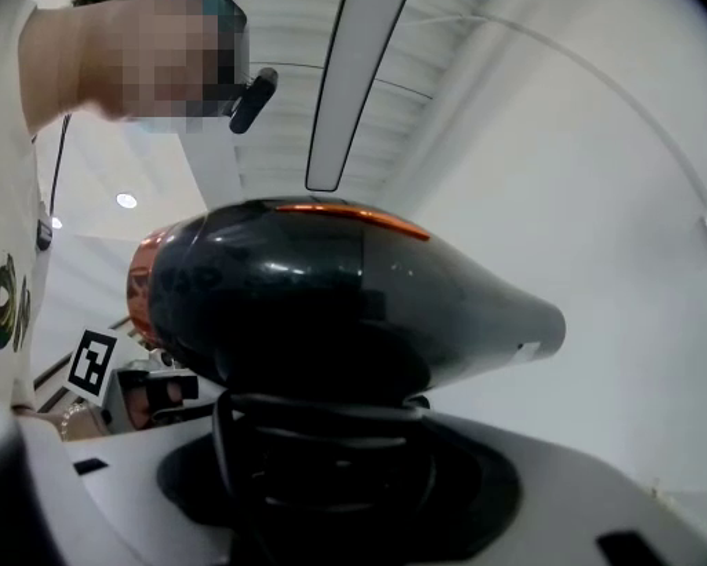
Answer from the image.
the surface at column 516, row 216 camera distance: 0.647 metres
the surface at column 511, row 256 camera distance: 0.674 metres
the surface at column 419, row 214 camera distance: 1.220 metres
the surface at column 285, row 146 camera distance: 1.197 metres
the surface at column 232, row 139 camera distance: 1.014 metres
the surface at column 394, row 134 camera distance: 1.215 metres
